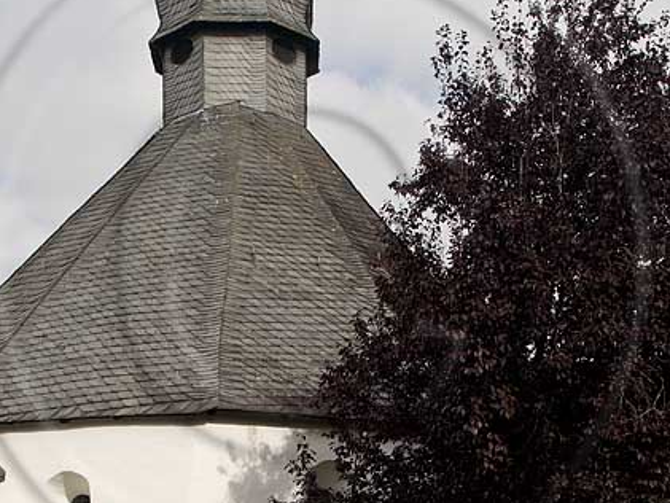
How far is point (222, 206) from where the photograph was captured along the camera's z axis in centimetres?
1922

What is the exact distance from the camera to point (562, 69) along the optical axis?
12.3 meters

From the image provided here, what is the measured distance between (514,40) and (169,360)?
6.84 meters

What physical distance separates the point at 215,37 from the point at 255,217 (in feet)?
15.3

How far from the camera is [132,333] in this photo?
17.9 meters

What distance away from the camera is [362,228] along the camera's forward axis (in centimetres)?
2042

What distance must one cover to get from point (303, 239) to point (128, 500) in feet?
15.5

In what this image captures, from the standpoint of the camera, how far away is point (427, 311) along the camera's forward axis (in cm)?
1180

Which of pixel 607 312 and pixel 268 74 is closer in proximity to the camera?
pixel 607 312

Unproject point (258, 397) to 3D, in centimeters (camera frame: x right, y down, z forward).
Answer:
(-96, 183, 1643)

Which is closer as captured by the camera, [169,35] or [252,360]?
[252,360]

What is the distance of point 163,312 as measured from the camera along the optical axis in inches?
706

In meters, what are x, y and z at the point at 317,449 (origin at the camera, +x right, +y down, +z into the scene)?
(-0.23, 2.52, 16.69)

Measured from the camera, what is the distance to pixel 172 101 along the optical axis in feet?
75.4

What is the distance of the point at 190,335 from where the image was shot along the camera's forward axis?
1734cm

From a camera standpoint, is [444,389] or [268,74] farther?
[268,74]

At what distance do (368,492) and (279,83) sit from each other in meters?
11.2

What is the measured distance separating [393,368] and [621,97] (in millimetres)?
3275

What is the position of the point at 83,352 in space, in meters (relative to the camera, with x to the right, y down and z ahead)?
(-3.47, 1.39, 17.97)

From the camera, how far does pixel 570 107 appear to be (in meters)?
12.1

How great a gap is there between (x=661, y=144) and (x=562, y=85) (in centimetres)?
114

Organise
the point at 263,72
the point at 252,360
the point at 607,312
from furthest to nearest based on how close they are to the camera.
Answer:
the point at 263,72 > the point at 252,360 > the point at 607,312

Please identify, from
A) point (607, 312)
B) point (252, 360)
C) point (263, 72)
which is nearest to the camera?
point (607, 312)
